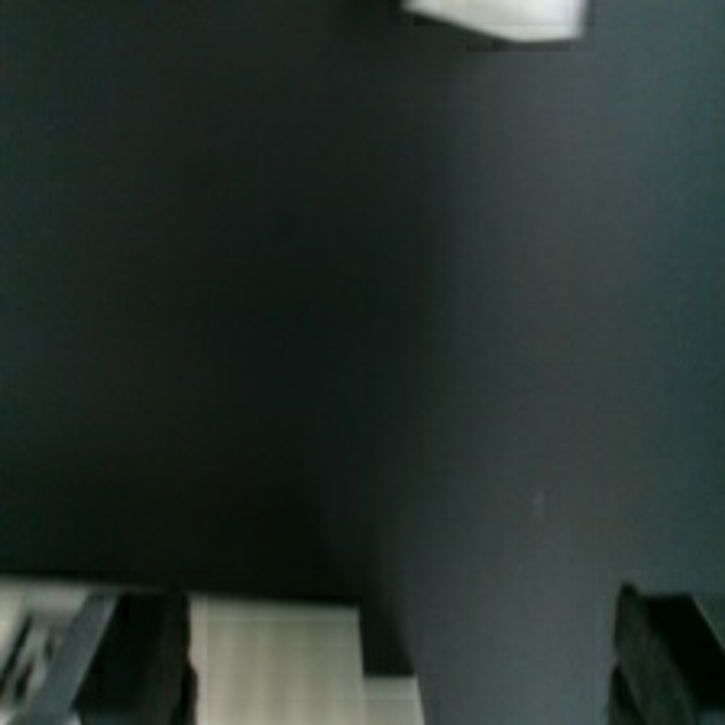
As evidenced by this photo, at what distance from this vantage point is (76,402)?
13.7cm

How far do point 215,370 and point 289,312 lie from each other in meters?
0.022

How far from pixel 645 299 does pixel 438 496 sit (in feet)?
0.231

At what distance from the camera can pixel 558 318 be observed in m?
0.151

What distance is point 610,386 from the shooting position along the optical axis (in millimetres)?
157

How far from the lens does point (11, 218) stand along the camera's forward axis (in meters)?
0.129

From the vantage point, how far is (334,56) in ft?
0.429

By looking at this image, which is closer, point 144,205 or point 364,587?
point 144,205

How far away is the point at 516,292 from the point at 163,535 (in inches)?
4.28

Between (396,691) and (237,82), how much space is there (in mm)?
113

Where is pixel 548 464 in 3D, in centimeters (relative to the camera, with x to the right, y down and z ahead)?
(5.6, 1.9, 15.9)

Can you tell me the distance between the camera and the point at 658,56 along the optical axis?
0.463 feet

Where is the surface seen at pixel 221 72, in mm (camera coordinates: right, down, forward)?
(-36, -40, 128)

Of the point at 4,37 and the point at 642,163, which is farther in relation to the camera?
the point at 642,163

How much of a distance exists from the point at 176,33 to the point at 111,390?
2.17 inches

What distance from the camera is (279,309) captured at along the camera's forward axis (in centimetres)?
14.0

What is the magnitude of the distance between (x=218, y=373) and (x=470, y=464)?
7.6 cm

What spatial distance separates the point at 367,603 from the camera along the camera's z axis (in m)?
0.159

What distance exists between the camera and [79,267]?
0.433ft

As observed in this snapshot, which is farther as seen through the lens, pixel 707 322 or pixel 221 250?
pixel 707 322

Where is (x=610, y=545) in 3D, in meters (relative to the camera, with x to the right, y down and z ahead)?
(0.079, 0.035, 0.167)
